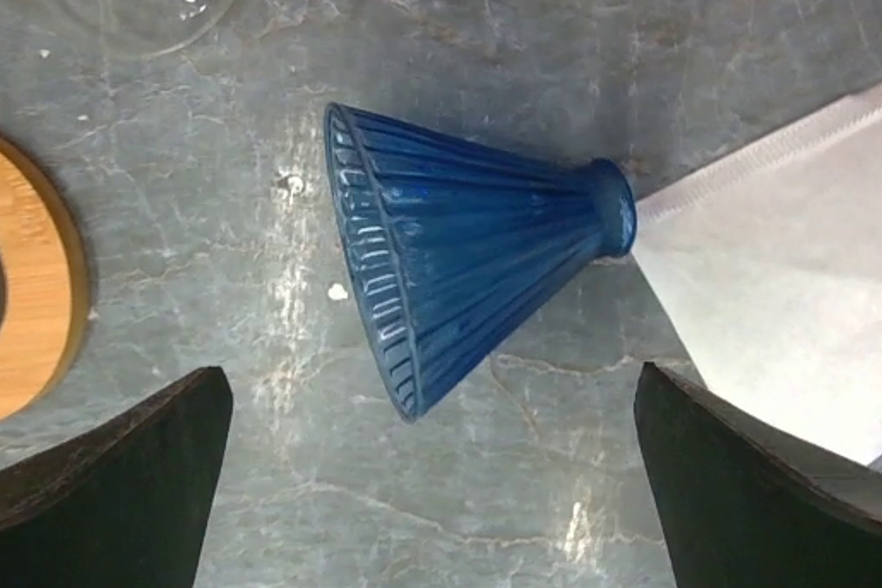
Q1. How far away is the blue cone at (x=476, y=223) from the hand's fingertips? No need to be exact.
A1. 6 cm.

